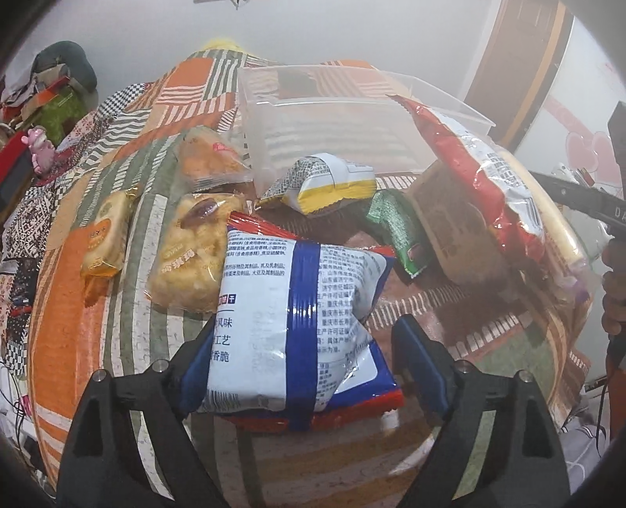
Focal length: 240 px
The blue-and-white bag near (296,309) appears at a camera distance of 79 mm.
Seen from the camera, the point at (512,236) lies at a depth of 66 mm.
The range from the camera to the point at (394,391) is 74 mm.
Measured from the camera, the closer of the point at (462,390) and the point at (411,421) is the point at (462,390).
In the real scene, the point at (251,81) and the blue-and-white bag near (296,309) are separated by 259 mm, point to point.
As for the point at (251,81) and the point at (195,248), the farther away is the point at (251,81).
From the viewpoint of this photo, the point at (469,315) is 110 mm away.
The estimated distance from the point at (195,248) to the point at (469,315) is 156 mm.
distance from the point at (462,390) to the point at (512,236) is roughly 57 mm
